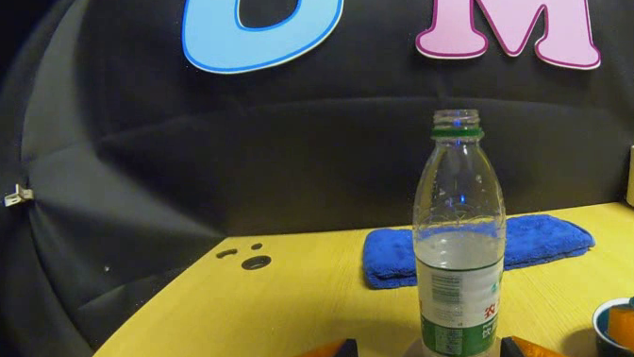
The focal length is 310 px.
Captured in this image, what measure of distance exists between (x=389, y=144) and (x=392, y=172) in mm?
56

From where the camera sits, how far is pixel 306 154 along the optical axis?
1.718ft

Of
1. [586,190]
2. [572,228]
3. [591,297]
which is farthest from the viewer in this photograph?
[586,190]

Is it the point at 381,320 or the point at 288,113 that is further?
the point at 288,113

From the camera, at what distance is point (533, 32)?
36.7cm

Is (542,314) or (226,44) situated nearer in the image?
(542,314)

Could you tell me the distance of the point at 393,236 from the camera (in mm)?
461

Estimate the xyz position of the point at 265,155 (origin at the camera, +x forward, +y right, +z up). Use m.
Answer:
(0.537, -0.093, 0.046)

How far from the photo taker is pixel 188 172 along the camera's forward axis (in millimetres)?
579

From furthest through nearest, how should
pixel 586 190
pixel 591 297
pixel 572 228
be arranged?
pixel 586 190 → pixel 572 228 → pixel 591 297

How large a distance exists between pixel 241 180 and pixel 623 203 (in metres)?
0.845

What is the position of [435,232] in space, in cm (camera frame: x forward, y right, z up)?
(16.9, 6.9, -3.7)

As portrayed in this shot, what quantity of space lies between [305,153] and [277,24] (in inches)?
10.04

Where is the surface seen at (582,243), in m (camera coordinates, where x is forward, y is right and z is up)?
(0.317, 0.385, -0.107)

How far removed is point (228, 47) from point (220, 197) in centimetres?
31.3

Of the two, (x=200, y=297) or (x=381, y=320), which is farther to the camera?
(x=200, y=297)

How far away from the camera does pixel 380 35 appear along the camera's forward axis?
42.6cm

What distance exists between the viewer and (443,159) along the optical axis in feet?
0.541

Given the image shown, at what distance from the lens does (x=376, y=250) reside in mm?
421

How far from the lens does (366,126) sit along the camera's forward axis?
0.486 m

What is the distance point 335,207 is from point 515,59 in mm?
434

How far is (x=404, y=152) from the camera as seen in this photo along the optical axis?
1.617 feet

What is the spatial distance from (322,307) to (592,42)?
2.239 feet
